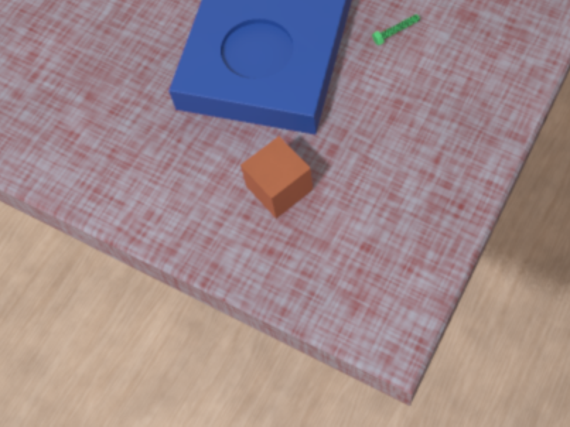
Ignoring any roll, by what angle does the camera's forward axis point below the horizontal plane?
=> 65°.
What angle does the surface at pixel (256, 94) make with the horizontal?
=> 0°.
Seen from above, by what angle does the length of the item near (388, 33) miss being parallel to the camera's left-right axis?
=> 30°.
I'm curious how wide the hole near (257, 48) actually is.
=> 4.2 centimetres.
